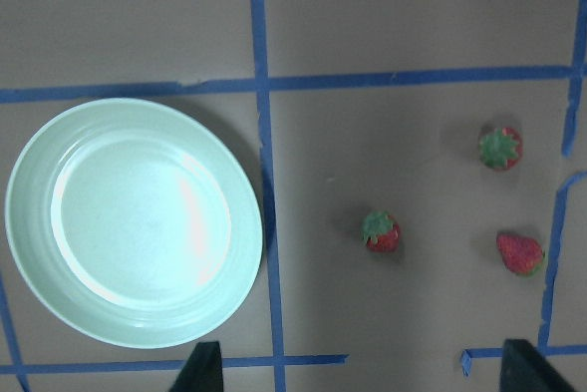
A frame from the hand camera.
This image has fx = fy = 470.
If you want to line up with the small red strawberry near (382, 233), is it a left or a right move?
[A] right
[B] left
[A] right

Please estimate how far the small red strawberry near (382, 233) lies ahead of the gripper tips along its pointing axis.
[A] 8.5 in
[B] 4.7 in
[A] 8.5 in

